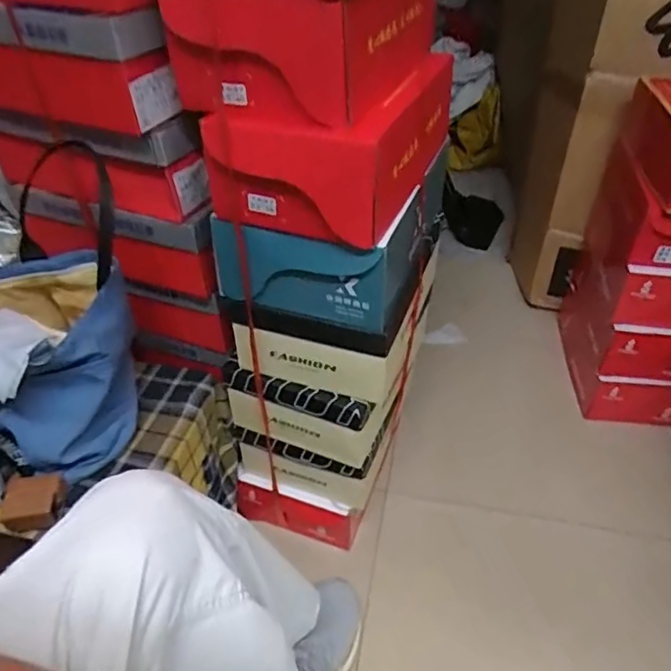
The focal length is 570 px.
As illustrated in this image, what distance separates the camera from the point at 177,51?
0.520 meters

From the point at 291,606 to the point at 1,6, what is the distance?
0.703 m

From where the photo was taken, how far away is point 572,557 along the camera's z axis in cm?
97.7

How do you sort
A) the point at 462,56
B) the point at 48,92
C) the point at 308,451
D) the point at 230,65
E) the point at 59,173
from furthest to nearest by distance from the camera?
1. the point at 462,56
2. the point at 308,451
3. the point at 59,173
4. the point at 48,92
5. the point at 230,65

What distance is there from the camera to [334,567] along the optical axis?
922 millimetres

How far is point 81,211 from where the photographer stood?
75.7 centimetres

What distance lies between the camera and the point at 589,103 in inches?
43.40

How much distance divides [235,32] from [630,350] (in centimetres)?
85.8

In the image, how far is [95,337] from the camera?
628 millimetres

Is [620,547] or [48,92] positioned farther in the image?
[620,547]

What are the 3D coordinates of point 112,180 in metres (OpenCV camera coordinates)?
(-0.274, -0.191, 0.696)

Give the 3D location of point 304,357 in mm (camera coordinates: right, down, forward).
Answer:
(-40, 29, 722)

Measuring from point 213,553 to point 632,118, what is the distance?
3.476ft

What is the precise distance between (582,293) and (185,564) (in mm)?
1073

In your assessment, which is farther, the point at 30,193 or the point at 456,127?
the point at 456,127

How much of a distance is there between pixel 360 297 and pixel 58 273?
0.371 metres

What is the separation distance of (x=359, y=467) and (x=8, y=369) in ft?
1.495

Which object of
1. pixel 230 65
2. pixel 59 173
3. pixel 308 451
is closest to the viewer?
pixel 230 65

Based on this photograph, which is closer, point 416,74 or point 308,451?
point 416,74

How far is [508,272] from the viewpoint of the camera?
1.623 m

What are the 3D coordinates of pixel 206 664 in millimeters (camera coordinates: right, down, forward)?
(-88, 225, 387)

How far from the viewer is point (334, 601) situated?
0.837m

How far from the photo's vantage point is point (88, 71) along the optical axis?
56.8 centimetres
